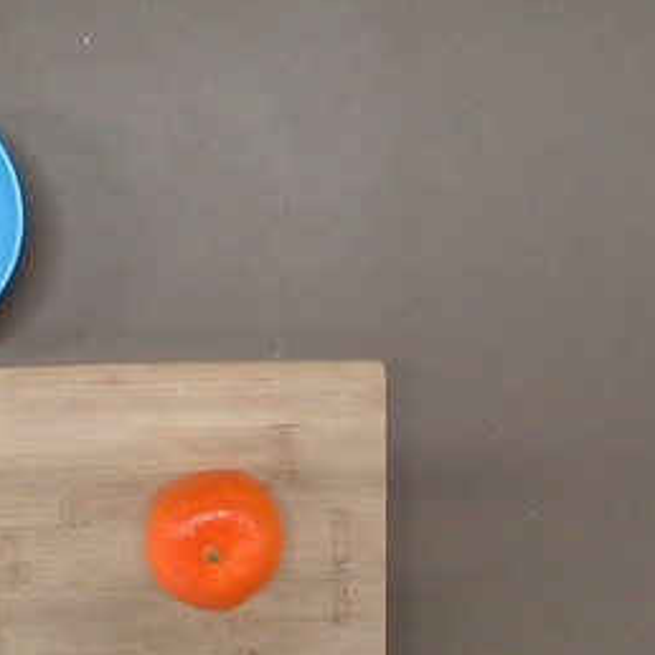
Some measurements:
- Tell me if the orange @ column 214, row 539 would slide into a 10 cm opening without touching the sides.
[1] No
[2] Yes
- 2
